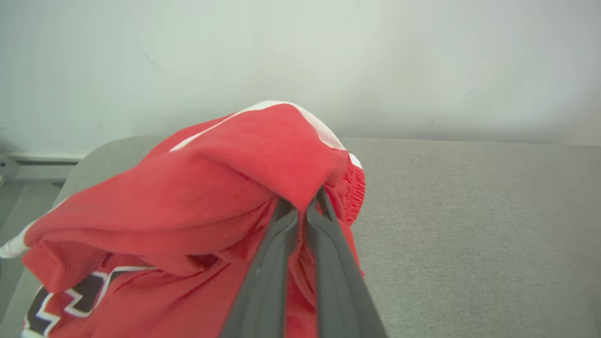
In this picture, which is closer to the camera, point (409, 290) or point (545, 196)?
point (409, 290)

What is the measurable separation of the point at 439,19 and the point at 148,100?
0.50 meters

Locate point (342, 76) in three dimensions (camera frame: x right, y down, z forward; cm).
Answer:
(7.2, -14.0, 37.2)

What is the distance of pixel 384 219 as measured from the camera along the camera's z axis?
252 millimetres

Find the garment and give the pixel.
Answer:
(225, 188)

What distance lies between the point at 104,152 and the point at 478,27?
53.2 centimetres

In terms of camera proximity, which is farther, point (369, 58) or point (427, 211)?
point (369, 58)

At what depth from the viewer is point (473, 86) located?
375 mm

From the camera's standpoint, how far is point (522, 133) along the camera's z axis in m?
0.46

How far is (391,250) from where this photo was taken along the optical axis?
235mm

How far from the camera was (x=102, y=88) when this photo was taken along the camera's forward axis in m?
0.41

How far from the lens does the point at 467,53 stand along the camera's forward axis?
0.33 m

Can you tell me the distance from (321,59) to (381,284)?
0.31m

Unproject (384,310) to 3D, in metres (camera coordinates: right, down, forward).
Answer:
(0.079, 0.135, 0.206)

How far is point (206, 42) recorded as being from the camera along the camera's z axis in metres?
0.33

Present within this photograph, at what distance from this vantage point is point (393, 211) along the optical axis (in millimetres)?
258

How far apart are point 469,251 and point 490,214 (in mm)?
61

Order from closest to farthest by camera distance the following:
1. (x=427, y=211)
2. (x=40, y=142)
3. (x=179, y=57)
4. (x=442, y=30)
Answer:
(x=427, y=211) → (x=442, y=30) → (x=179, y=57) → (x=40, y=142)
